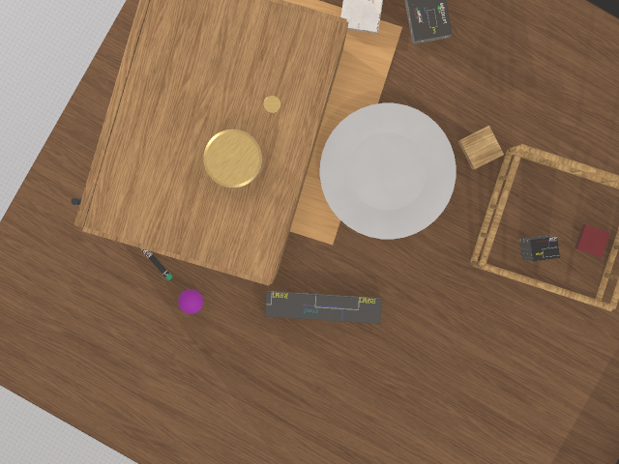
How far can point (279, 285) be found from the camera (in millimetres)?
3786

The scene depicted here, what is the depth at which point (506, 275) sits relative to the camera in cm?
358.6

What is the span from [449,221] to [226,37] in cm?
72.1

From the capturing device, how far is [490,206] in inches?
147.64

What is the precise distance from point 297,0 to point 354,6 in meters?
0.102

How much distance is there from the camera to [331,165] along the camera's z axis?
3770 millimetres

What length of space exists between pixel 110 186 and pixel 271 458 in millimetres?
761

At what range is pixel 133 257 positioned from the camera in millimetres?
3786

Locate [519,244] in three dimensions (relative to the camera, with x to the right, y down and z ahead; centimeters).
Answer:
(36.1, 2.1, 378.2)

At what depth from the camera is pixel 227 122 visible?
10.574ft

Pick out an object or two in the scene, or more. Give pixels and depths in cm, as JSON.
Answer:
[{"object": "ball", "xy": [191, 301], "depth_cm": 374.4}, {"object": "plate", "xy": [388, 171], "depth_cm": 377.9}]

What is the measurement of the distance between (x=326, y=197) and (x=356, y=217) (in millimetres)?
62

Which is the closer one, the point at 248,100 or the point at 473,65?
the point at 248,100

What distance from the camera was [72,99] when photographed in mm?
3784

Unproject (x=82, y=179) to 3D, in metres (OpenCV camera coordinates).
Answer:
(-0.389, -0.091, 3.785)

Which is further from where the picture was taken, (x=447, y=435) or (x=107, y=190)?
(x=447, y=435)

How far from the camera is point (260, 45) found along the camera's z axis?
322.2cm

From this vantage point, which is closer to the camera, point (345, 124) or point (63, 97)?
point (345, 124)
